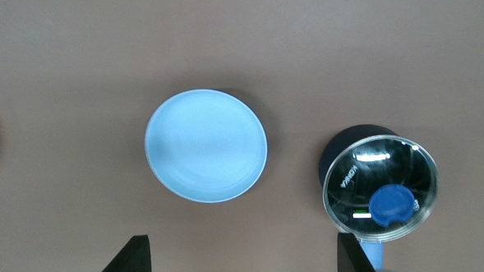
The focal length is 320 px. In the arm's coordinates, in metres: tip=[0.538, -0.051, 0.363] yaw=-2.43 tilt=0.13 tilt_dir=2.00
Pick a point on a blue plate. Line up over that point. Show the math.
Blue plate: at (206, 144)
Going straight down, the gripper lands at: (264, 105)
Offset right in the picture ≈ -0.099 m
Offset up in the picture ≈ -0.064 m
Picture right, in the arm's axes = (cos(yaw), sin(yaw)) = (cos(-2.43), sin(-2.43)) = (-0.757, -0.653)
Picture up, in the arm's axes = (-sin(yaw), cos(yaw)) = (0.653, -0.757)
Move = offset right × picture right + offset up × picture up = -0.099 × (-0.757, -0.653) + (-0.064) × (0.653, -0.757) = (0.033, 0.113) m
Goal = tip + move = (0.538, -0.051) + (0.033, 0.113) = (0.571, 0.062) m
Distance to move = √(0.033² + 0.113²) = 0.118 m
Already lined up (within 0.02 m)? 0.118 ≥ 0.02, so no
